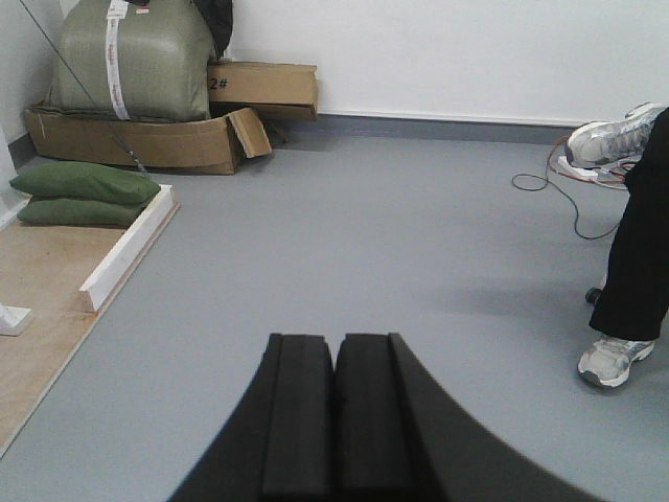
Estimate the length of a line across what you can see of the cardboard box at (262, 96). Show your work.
Physical size ≈ 24.8 cm
Opposite edges: (261, 116), (264, 62)
Apparent size = √((264 − 261)² + (116 − 62)²) = 54 px
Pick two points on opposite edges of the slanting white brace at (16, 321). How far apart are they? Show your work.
Physical size ≈ 7.7 cm
Opposite edges: (16, 307), (16, 335)
Apparent size = 335 − 307 = 28 px
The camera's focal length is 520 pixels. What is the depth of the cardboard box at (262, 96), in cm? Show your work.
Distance from the camera = focal length × physical size ÷ apparent size = 520 × 24.8 ÷ 54 = 238.8 cm
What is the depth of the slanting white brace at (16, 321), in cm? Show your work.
Distance from the camera = focal length × physical size ÷ apparent size = 520 × 7.7 ÷ 28 = 143.0 cm
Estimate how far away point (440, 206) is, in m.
2.12
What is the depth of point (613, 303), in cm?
131.0
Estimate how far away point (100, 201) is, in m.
1.87
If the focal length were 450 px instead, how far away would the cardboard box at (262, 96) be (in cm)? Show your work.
Distance from the camera = focal length × physical size ÷ apparent size = 450 × 24.8 ÷ 54 = 206.7 cm
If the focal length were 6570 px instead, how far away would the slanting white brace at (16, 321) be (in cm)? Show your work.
Distance from the camera = focal length × physical size ÷ apparent size = 6570 × 7.7 ÷ 28 = 1806.8 cm
